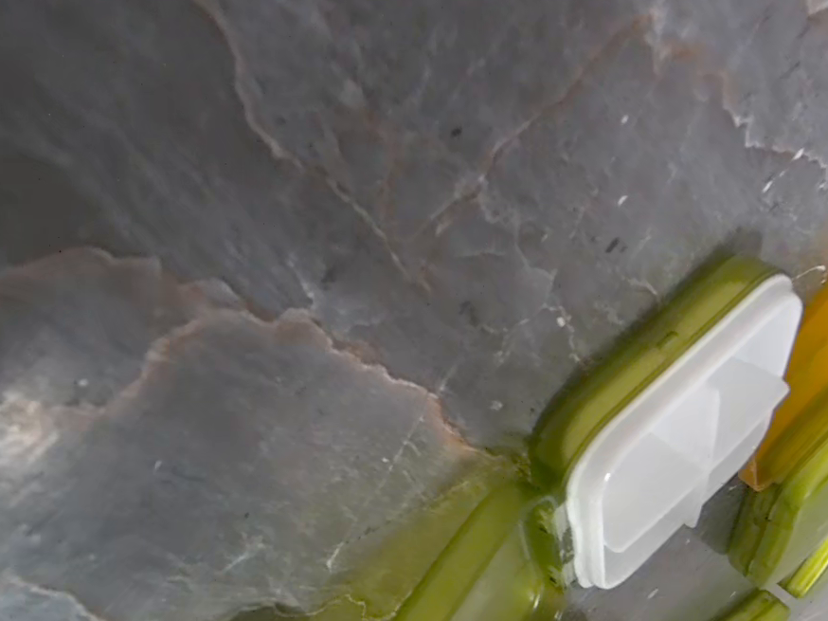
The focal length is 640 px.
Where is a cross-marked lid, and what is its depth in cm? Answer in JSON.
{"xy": [661, 427], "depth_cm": 12.5}
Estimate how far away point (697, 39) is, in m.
0.098
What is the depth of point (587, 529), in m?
0.139
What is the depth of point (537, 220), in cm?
9.9
